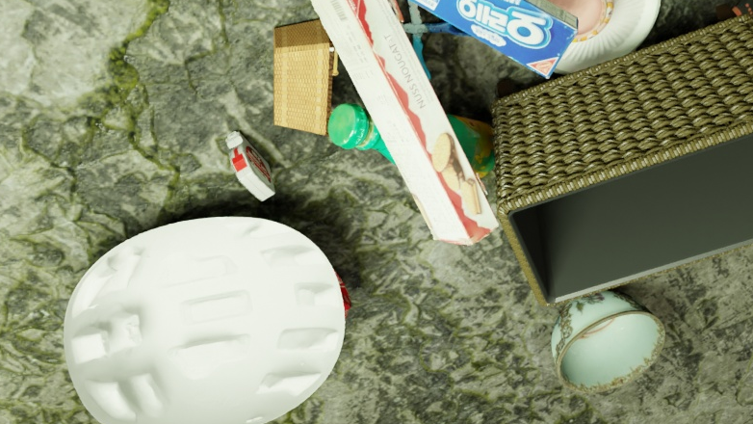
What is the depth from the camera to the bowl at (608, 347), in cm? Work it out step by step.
Edges: (550, 341), (664, 341)
Physical size across the view ≈ 16.0 cm
Apparent size = 664 - 550 = 114 px
Focal length ≈ 880 px
Depth = focal length × physical size / apparent size = 880 × 16.0 / 114 = 123.5 cm
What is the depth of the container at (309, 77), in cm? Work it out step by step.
Edges: (315, 19), (315, 134)
Physical size across the view ≈ 11.6 cm
Apparent size = 134 - 19 = 115 px
Depth = focal length × physical size / apparent size = 880 × 11.6 / 115 = 88.8 cm
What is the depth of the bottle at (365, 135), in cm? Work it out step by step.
Edges: (328, 123), (494, 151)
Physical size across the view ≈ 17.9 cm
Apparent size = √((494 - 328)² + (151 - 123)²) = 168 px
Depth = focal length × physical size / apparent size = 880 × 17.9 / 168 = 93.8 cm
